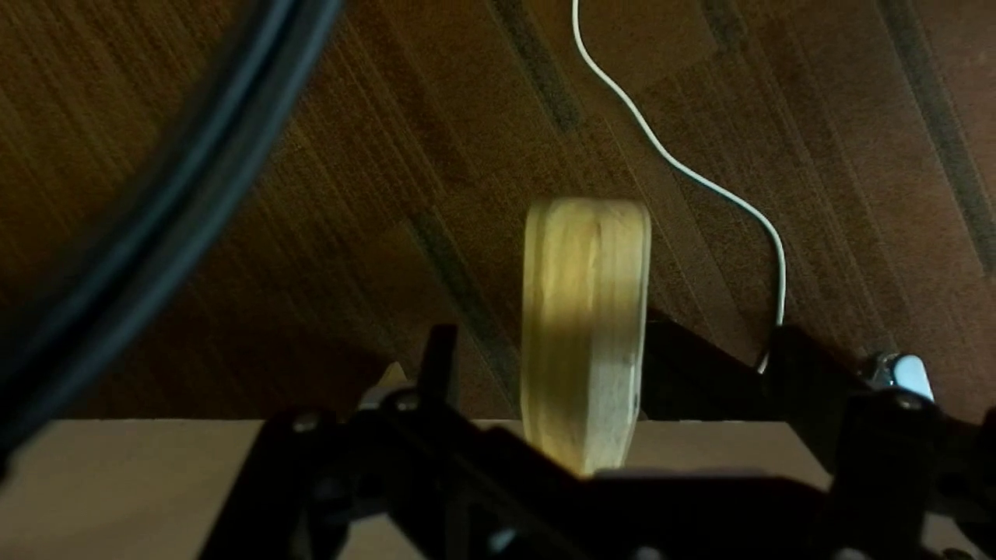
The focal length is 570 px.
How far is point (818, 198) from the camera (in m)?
1.043
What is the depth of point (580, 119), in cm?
98.2
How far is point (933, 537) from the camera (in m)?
0.311
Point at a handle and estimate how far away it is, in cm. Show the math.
Location: (585, 334)
Endpoints: (521, 334), (644, 339)
Size in pixels = sqrt((644 - 521)^2 + (339 - 334)^2) = 123 px
Real size: about 3.5 cm
Depth = focal length * real size / size in pixels = 570 * 3.5 / 123 = 16.2 cm
